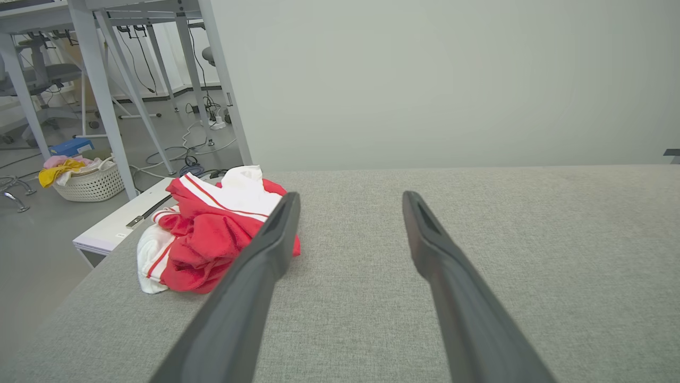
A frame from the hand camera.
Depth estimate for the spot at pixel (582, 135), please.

The depth is 63.1cm.

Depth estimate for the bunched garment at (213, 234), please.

The depth is 24.8cm.

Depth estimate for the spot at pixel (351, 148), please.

The depth is 70.7cm.

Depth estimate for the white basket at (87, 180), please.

The depth is 101.6cm.

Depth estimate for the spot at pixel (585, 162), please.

The depth is 67.1cm.

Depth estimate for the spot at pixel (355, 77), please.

The depth is 60.6cm.

